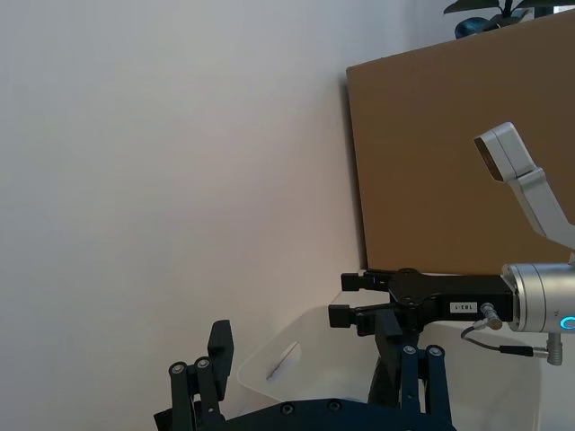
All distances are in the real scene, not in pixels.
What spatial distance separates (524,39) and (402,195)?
1.291 feet

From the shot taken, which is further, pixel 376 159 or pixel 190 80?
pixel 376 159

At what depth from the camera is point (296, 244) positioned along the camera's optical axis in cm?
66.6

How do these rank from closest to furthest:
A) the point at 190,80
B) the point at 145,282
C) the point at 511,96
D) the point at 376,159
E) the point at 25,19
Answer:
the point at 25,19 → the point at 145,282 → the point at 190,80 → the point at 511,96 → the point at 376,159

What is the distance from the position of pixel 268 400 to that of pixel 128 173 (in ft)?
0.92

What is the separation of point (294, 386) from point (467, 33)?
161.5 cm

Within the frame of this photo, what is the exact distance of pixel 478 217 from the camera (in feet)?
2.61

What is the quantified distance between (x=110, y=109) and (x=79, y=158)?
61 millimetres

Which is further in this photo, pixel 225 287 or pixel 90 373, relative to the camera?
pixel 225 287

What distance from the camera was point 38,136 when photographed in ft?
0.97

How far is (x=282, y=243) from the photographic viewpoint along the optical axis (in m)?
0.62

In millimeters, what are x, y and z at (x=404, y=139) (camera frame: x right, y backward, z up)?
(273, -833, 167)

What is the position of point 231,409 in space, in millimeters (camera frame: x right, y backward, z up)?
(-81, -494, -281)

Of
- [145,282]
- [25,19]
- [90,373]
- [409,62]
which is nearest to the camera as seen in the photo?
[25,19]

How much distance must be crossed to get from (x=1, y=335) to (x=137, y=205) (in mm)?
160

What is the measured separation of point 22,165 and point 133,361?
221 mm

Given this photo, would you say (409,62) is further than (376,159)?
No

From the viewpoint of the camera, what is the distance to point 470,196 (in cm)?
79.4

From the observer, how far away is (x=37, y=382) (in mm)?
294

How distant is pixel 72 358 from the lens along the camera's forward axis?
12.54 inches

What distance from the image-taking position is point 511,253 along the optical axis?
0.78 m

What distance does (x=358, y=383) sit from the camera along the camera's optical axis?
1.718 ft

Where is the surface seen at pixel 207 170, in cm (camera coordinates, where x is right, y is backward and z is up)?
(-10.8, -47.1, 5.3)
